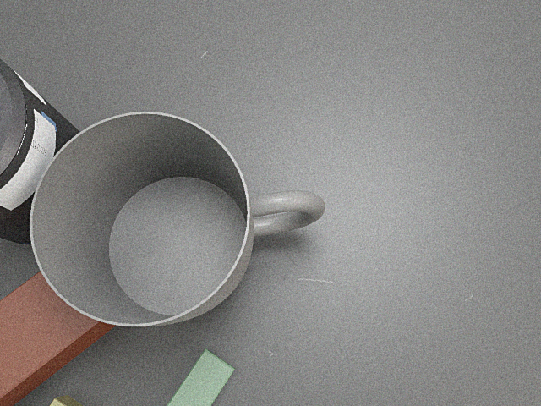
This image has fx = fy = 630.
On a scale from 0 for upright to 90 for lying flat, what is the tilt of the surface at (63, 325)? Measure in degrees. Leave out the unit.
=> 90
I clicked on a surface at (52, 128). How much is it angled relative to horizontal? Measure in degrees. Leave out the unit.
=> 90
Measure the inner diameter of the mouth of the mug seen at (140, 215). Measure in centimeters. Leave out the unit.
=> 9
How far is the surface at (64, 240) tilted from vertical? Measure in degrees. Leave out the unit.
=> 3
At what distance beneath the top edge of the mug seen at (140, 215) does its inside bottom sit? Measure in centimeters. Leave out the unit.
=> 9
